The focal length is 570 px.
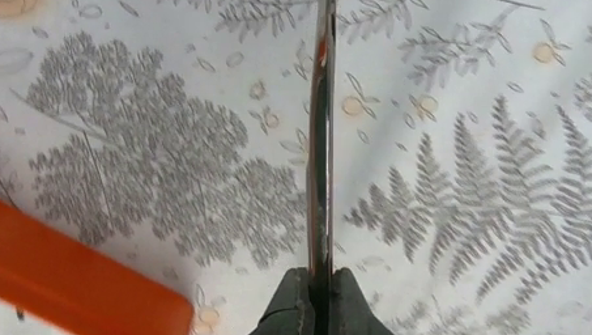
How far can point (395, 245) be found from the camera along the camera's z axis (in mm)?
266

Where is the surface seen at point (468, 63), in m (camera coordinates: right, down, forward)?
(0.076, -0.045, 0.247)

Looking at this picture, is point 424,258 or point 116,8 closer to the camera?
point 116,8

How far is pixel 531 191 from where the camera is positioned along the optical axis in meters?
0.263

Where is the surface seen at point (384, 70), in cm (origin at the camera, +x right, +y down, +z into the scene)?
(3.9, -4.2, 24.6)

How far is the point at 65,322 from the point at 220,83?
0.112 metres

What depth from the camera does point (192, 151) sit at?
25.0 cm

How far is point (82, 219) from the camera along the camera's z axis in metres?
0.255

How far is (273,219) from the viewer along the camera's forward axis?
26.0 cm

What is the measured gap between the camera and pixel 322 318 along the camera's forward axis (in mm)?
104

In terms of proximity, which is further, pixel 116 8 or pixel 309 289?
pixel 116 8

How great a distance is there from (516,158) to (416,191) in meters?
0.050

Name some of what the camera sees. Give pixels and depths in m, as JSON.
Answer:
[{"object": "tablecloth", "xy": [552, 56], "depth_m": 0.248}]

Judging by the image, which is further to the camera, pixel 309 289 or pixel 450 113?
pixel 450 113

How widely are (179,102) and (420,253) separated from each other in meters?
0.130

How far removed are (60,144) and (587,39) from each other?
0.234 m

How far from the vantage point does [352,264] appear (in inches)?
10.52

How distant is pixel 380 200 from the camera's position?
260 millimetres
